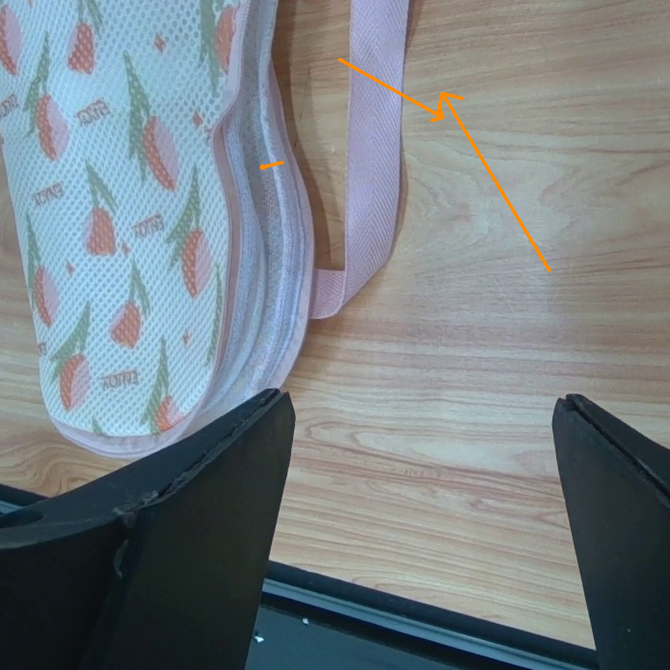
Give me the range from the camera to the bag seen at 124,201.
27.2 cm
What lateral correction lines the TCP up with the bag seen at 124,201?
left by 13.1 cm
